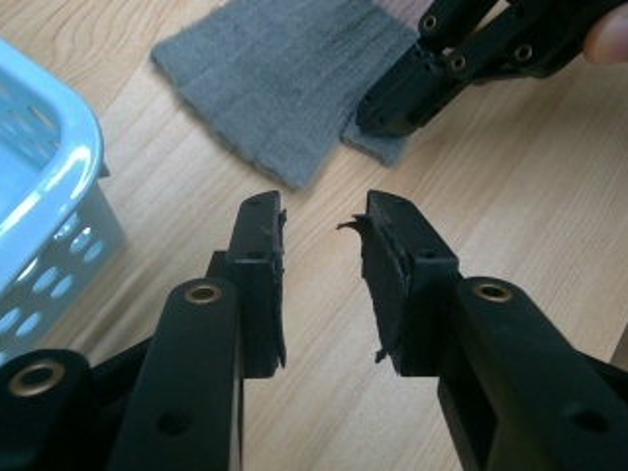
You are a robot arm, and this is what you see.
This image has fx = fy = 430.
> Need to know how much deeper the grey knit glove at (283, 79) is than the light blue perforated basket at (65, 126). (Unit: centimetres)
about 11 centimetres
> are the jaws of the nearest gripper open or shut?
The nearest gripper's jaws are open.
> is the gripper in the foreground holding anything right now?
No, there is nothing between its jaws.
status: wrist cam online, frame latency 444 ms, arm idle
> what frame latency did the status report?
The reported frame latency is 444 ms.
> What's the distance from my viewpoint to the spot at pixel (515, 122) (centimetres)?
about 22 centimetres
> If I'm looking through this camera, how far away is the spot at pixel (326, 344) (centimetres)?
about 17 centimetres
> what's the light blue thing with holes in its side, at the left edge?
a plastic basket
